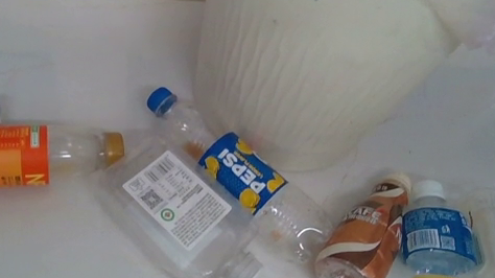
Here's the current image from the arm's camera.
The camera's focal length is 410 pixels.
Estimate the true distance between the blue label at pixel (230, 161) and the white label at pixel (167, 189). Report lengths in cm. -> 6.8
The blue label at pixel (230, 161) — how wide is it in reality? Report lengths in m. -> 0.044
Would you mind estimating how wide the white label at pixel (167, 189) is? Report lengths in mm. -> 82
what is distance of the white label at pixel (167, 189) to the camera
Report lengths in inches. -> 15.0
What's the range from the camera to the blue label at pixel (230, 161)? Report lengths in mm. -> 400
